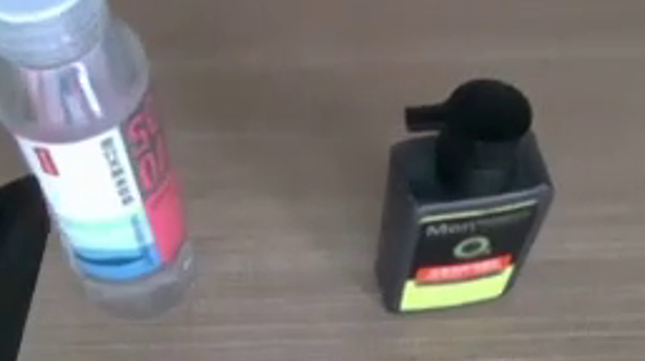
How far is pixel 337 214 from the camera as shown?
0.439 metres

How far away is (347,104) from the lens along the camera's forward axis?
48.1 cm

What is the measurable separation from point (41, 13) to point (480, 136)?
15.6cm

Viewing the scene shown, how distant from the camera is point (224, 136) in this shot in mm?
465

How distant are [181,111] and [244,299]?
0.125 meters

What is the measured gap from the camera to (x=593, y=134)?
0.474 m

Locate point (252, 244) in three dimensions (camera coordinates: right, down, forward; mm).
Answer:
(-37, 34, 427)

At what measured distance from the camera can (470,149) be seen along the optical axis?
306 millimetres

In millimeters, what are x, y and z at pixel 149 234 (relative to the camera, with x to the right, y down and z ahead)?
(-73, 23, 343)

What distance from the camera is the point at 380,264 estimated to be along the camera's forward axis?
1.304 ft

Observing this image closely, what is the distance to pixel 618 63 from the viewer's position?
0.504 m

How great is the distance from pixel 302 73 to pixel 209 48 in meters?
0.059

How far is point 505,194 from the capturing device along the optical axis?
0.326 m

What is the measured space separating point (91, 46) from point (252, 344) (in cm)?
18.5

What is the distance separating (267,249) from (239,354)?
6.0 cm

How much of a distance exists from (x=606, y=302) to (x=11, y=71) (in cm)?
30.1

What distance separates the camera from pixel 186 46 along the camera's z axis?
501mm

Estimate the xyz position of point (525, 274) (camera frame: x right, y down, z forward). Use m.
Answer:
(0.104, 0.048, 0.422)
